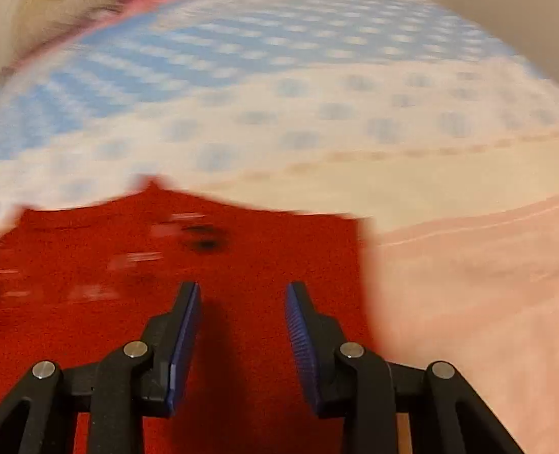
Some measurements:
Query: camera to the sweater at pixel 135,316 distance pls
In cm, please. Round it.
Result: 16 centimetres
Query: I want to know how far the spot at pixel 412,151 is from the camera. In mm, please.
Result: 219 millimetres
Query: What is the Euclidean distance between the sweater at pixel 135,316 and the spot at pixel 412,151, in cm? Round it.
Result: 22 centimetres
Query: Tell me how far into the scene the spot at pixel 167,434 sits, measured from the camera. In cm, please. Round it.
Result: 12 centimetres
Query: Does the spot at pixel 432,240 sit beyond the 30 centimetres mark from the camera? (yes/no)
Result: No
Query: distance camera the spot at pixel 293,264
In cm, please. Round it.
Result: 18 centimetres
